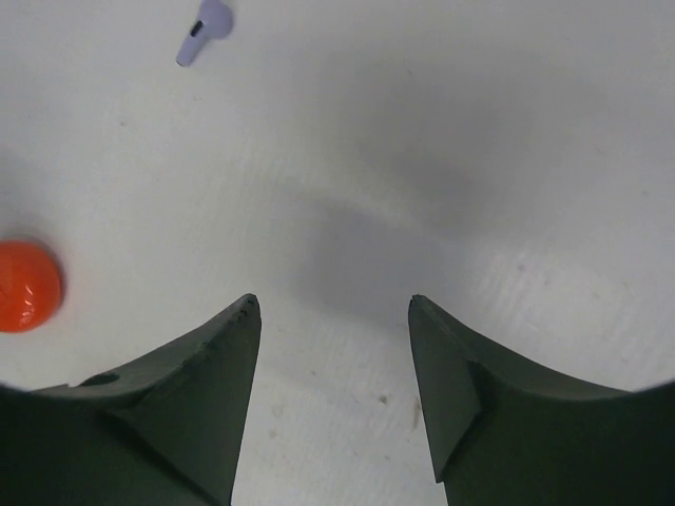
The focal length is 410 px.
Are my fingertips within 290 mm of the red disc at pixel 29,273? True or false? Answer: True.
